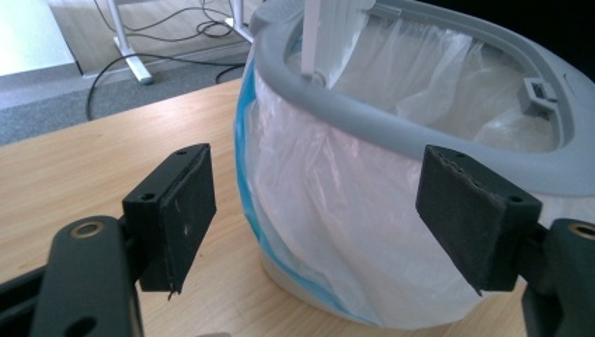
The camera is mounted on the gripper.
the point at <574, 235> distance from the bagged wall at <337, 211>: 0.108 metres
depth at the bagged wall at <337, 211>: 0.165 metres
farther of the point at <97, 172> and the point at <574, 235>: the point at <97, 172>
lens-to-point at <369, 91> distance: 0.293 metres
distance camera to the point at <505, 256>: 0.075 metres
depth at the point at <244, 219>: 0.381 metres
